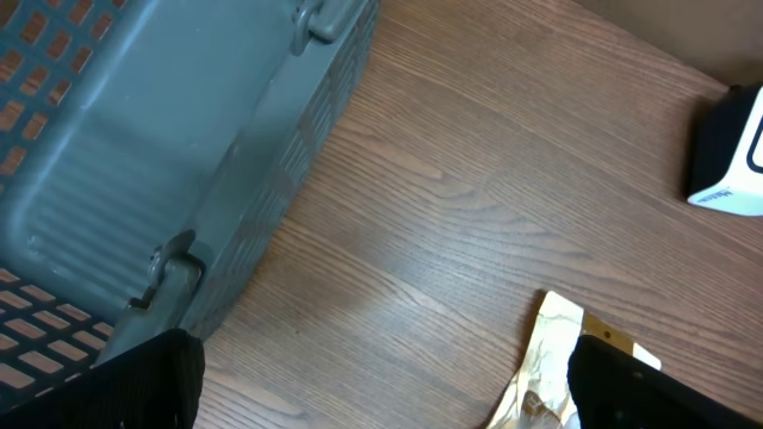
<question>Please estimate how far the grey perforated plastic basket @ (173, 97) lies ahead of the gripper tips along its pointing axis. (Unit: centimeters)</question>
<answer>Looks like 34.3 cm.</answer>
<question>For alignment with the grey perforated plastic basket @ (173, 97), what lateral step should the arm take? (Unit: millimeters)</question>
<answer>Around 219 mm to the left.</answer>
